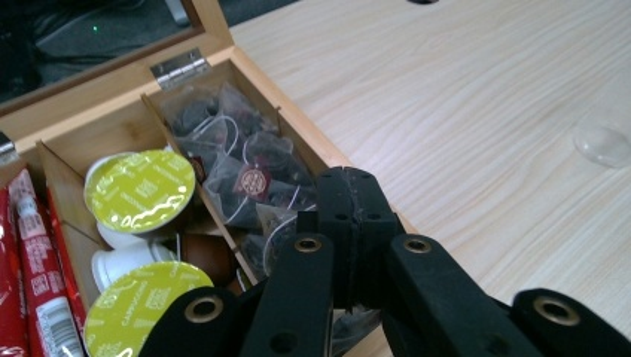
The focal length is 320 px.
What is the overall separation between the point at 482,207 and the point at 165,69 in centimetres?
26.2

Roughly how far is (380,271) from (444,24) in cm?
38.9

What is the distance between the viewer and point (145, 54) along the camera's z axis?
0.757 ft

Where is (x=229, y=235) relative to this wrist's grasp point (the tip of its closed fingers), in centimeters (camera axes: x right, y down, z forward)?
(-5.4, 2.2, 5.5)

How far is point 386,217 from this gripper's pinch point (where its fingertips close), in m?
0.030

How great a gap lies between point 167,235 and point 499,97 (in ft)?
1.035

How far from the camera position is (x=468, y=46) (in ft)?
1.176

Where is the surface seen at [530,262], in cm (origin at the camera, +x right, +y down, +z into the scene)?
(15.1, 5.9, 22.6)

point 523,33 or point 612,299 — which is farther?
point 523,33

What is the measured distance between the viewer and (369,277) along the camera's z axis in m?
0.085

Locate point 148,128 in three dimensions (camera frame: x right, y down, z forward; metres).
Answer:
(-0.128, -0.038, 0.245)

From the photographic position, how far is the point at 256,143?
8.14 inches

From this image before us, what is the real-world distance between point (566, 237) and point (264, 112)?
0.239 m

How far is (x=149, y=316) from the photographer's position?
0.139 m

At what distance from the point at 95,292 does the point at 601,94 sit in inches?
17.33

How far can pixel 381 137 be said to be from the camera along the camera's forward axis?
29.3 cm

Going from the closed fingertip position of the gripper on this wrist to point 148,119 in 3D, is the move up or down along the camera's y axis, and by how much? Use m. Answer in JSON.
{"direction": "up", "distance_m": 0.052}

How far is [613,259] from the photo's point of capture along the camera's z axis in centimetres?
22.5

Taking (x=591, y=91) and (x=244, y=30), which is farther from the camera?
(x=244, y=30)

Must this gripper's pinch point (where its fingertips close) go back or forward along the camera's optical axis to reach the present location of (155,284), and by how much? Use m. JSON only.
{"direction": "forward", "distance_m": 0.038}

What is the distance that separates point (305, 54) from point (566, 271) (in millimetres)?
310

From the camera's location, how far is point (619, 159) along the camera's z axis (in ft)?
0.847

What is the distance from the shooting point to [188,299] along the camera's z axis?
6.1 centimetres

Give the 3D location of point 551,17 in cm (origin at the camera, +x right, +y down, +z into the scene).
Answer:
(28.2, -19.4, 38.3)

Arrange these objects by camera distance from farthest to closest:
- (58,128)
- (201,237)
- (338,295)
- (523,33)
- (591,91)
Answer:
1. (523,33)
2. (591,91)
3. (58,128)
4. (201,237)
5. (338,295)

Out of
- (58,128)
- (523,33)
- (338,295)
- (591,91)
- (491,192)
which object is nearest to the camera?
(338,295)

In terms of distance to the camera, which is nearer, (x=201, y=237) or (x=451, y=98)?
(x=201, y=237)
